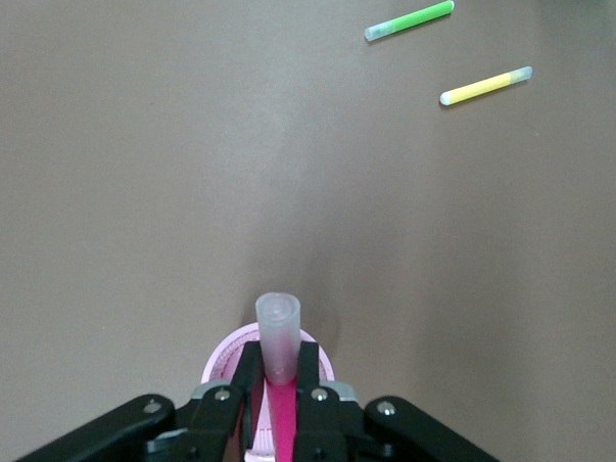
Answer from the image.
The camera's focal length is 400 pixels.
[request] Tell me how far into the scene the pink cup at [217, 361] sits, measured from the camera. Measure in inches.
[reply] 10.6
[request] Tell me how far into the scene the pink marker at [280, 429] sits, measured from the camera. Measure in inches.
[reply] 6.7
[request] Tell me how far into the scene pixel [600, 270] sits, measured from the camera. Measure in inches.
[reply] 17.0
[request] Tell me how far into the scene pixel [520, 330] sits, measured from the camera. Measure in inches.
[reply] 15.7
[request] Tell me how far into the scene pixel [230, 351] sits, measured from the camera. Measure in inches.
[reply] 11.3
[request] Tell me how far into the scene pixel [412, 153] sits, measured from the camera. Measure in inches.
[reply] 17.6
